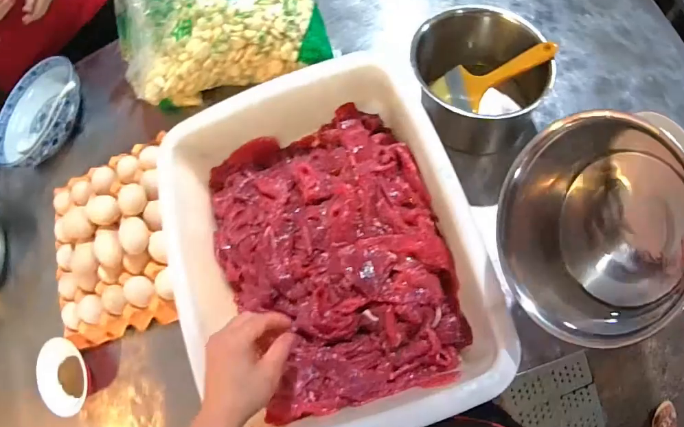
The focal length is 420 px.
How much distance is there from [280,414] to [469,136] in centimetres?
42.6

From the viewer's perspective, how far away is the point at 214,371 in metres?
0.355

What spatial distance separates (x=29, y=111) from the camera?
2.353ft

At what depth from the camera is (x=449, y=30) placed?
18.92 inches

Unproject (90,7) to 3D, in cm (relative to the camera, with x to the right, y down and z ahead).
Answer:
(-65.0, -53.9, 85.4)

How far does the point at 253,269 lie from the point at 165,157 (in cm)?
17.5

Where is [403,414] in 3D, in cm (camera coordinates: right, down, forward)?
(5.5, 18.3, 35.1)

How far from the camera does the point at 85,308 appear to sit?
0.521 metres

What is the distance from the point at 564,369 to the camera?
1.050 m

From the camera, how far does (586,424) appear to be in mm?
987

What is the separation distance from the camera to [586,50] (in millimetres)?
565

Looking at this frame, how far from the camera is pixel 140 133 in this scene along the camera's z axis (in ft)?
2.210

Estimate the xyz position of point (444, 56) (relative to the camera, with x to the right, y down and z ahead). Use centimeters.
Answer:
(13.1, -20.6, 51.2)

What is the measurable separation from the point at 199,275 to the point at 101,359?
27.2 centimetres

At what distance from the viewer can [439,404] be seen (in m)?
0.349
